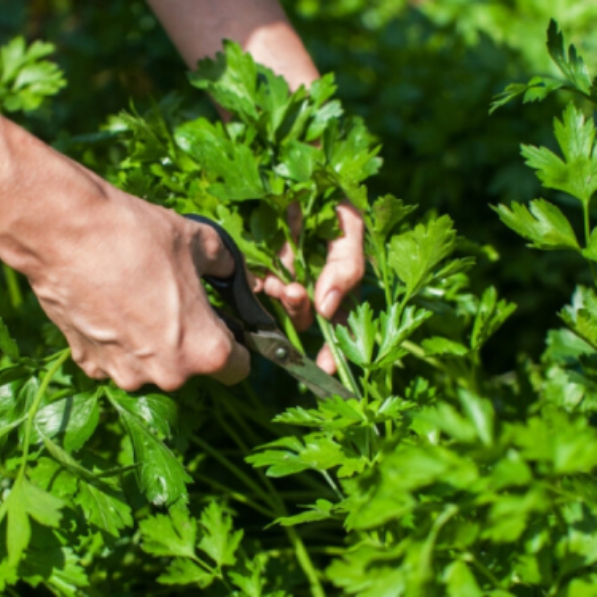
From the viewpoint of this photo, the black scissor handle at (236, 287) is 62.7 centimeters away.
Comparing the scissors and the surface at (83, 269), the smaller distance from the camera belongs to the surface at (83, 269).
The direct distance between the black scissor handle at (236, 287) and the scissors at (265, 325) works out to 2.5 centimeters.
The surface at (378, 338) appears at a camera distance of 60.8 centimeters.
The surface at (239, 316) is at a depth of 63.5 centimeters.
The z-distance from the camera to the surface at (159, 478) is 59.6 centimeters.
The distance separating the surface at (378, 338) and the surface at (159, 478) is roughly 12.8 centimeters.
